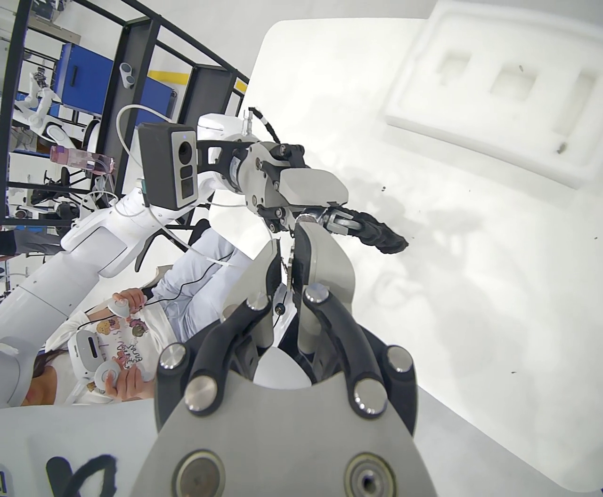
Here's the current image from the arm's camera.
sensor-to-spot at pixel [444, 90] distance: 33.8 cm
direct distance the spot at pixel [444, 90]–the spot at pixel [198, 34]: 265.1 cm
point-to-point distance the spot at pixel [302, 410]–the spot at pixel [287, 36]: 75.0 cm
